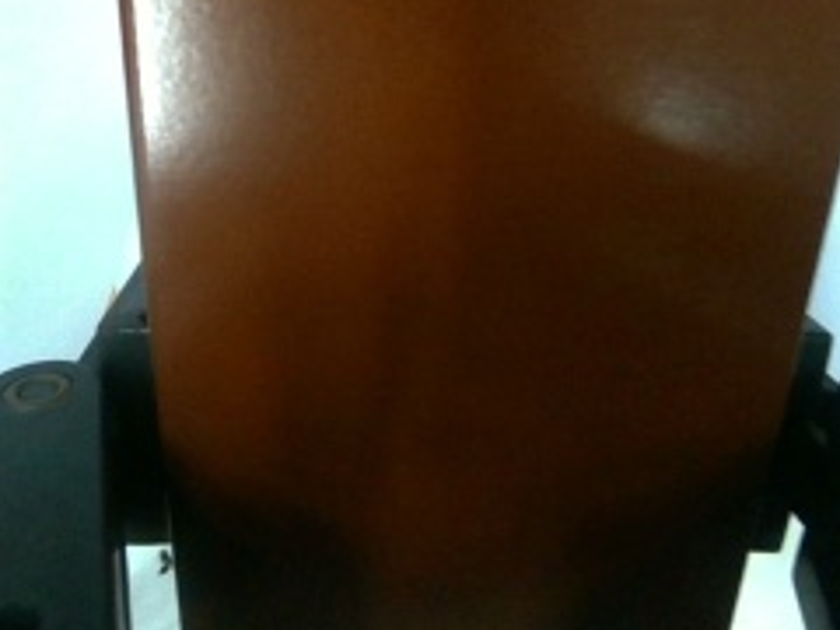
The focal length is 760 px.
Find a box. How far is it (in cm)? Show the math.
Pixel: (484, 225)
Endpoints: (141, 224), (824, 224)
Size in pixels = 824 − 141 = 683 px
True size ≈ 5.8 cm
Depth = focal length × true size ÷ size in pixels = 760 × 5.8 ÷ 683 = 6.5 cm
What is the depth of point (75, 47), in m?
0.224
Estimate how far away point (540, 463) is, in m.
0.072
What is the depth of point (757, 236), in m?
0.064
